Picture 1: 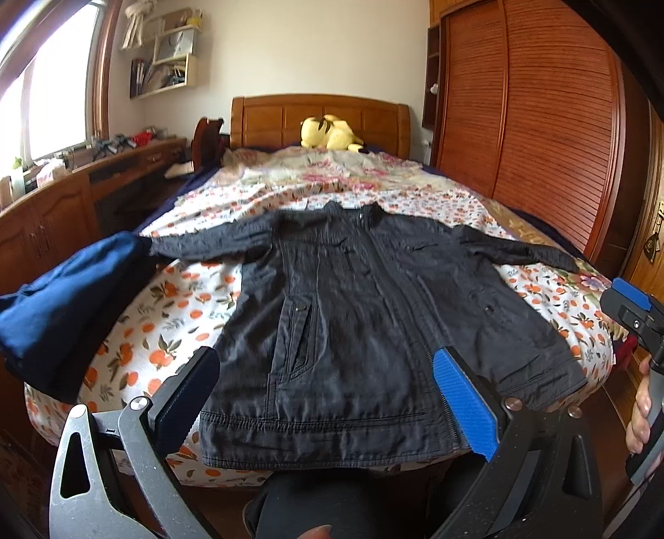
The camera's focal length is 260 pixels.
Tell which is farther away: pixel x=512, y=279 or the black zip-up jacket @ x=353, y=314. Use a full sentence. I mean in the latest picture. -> Of pixel x=512, y=279 and the black zip-up jacket @ x=353, y=314, the more distant from the viewpoint is pixel x=512, y=279.
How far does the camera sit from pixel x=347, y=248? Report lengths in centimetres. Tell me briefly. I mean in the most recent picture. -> Pixel x=347, y=248 is at a depth of 48.9 centimetres.
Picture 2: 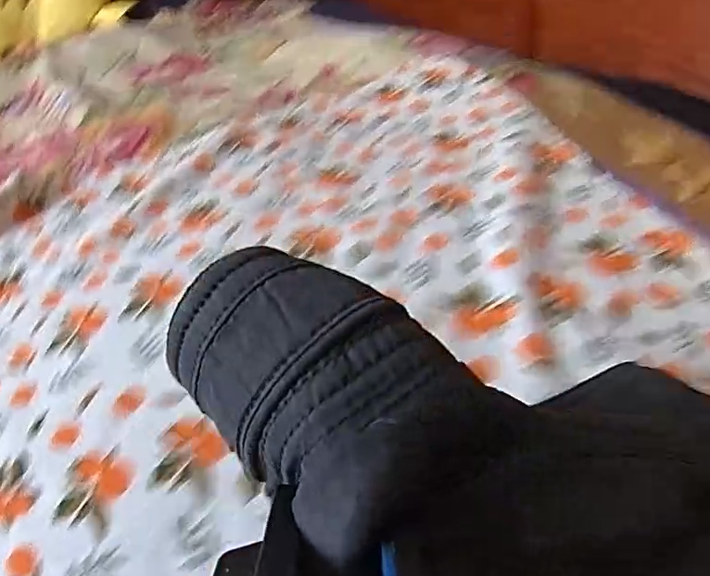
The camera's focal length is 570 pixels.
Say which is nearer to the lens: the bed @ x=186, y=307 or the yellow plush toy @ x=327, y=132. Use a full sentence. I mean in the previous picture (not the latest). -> Out of the bed @ x=186, y=307 and the yellow plush toy @ x=327, y=132, closest to the camera is the bed.
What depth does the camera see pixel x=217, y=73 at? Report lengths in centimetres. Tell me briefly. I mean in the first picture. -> Pixel x=217, y=73 sits 136.8 centimetres from the camera.
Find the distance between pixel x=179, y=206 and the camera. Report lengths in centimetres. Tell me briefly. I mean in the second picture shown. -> The distance from the camera to pixel x=179, y=206 is 50.4 centimetres.
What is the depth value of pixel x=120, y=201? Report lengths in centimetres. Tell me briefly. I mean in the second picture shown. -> Looking through the camera, pixel x=120, y=201 is about 52.6 centimetres away.
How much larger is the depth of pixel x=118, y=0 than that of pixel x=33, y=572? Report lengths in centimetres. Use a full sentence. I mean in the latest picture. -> Pixel x=118, y=0 is farther from the camera than pixel x=33, y=572 by 95.0 centimetres.
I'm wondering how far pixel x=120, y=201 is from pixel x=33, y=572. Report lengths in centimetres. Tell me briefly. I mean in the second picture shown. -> From pixel x=33, y=572 to pixel x=120, y=201 it is 38.2 centimetres.
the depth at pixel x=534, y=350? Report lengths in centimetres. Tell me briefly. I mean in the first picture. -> Pixel x=534, y=350 lies at roughly 23.5 centimetres from the camera.
